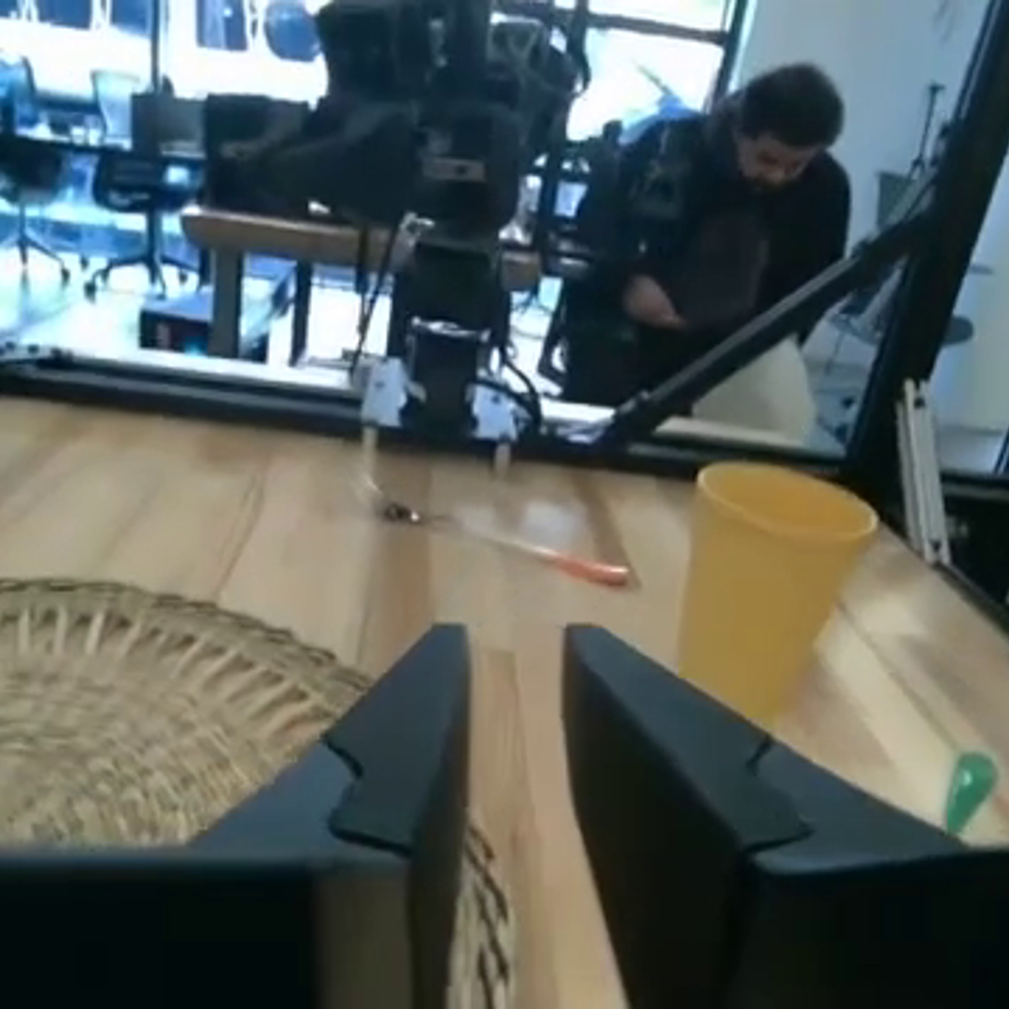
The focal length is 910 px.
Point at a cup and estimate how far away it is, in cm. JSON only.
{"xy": [769, 584], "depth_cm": 40.4}
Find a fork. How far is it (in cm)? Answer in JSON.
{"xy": [503, 539], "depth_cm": 60.1}
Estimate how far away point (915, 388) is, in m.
0.729
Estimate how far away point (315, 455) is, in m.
0.701
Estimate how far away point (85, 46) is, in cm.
389.3
